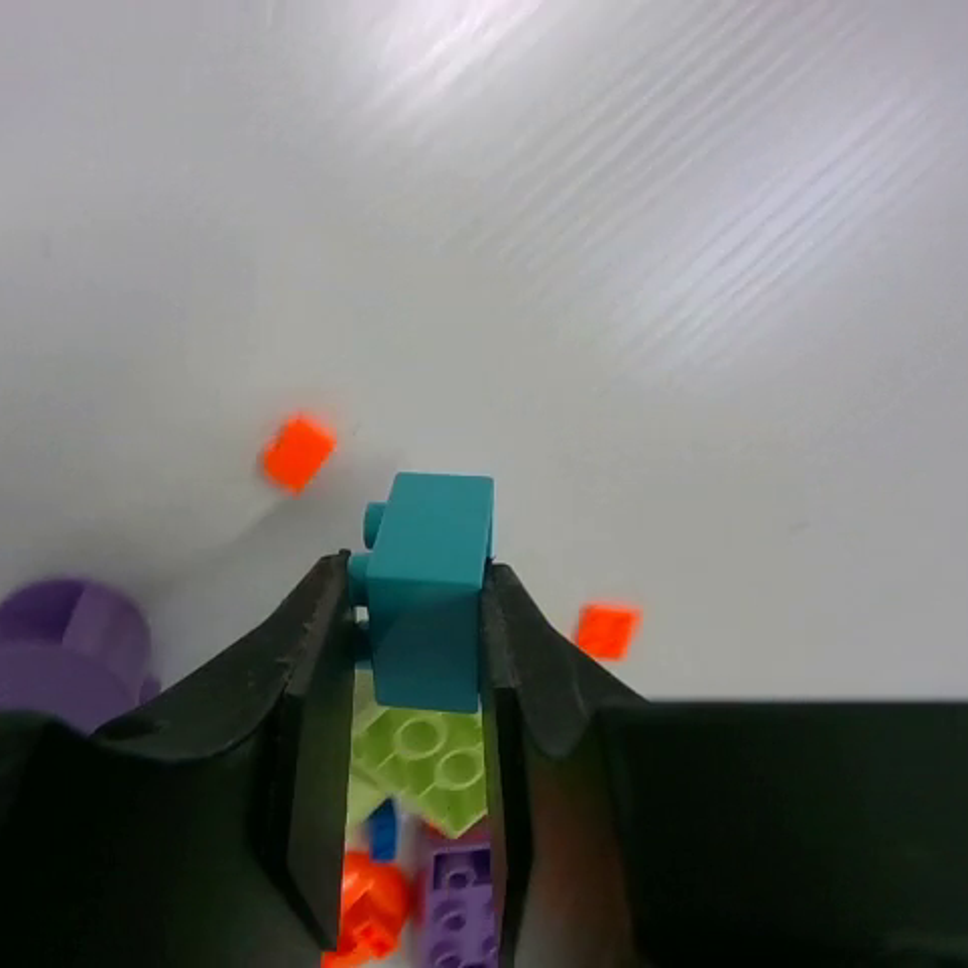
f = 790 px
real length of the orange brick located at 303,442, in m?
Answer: 0.017 m
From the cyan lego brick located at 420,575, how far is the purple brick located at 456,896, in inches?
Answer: 5.6 in
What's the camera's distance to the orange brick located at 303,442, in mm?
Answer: 184 mm
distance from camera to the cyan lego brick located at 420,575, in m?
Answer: 0.129 m
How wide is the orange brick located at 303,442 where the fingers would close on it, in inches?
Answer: 0.5 in
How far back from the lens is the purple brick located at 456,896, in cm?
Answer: 22.6 cm
